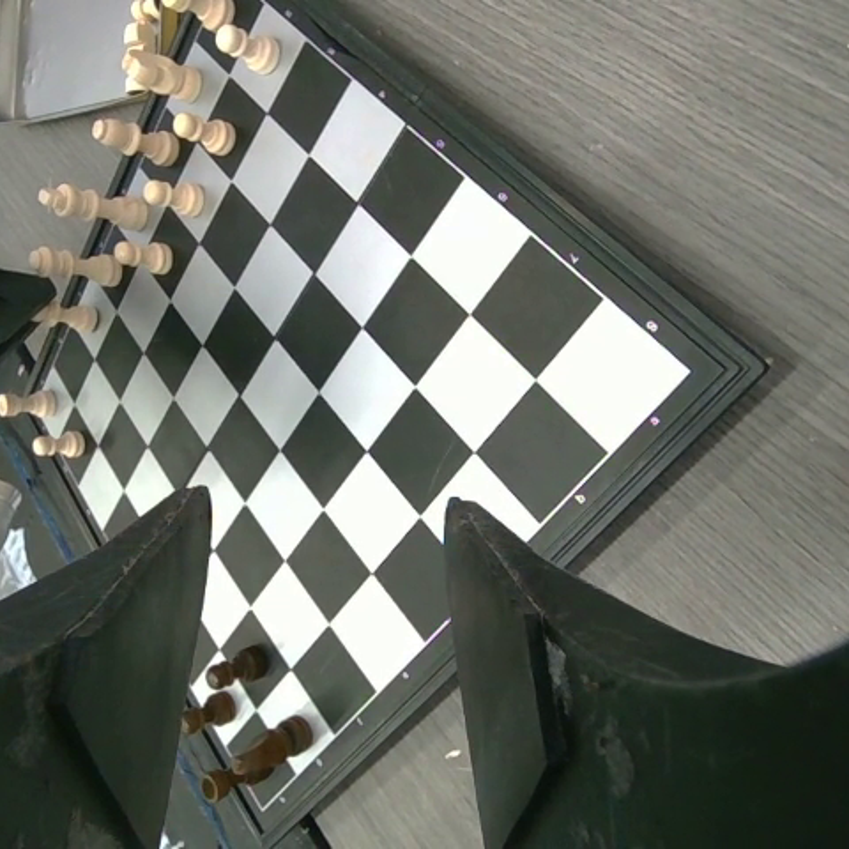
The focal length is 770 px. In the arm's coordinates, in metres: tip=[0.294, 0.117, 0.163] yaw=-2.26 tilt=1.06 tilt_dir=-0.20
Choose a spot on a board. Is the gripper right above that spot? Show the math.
Board: pixel (402, 345)
Where the gripper would land: (588, 476)
Offset right in the picture ≈ -0.075 m
Offset up in the picture ≈ 0.047 m
Picture right, in the arm's axes = (cos(yaw), sin(yaw)) = (cos(-2.26), sin(-2.26)) = (-0.636, -0.772)
Picture up, in the arm's axes = (-sin(yaw), cos(yaw)) = (0.772, -0.636)
Move = offset right · picture right + offset up · picture up = -0.075 · (-0.636, -0.772) + 0.047 · (0.772, -0.636) = (0.084, 0.028) m
Goal = tip + move = (0.294, 0.117) + (0.084, 0.028) = (0.378, 0.145) m
Distance to move = √(0.084² + 0.028²) = 0.089 m
Lined up (within 0.02 m)? 0.089 ≥ 0.02, so no
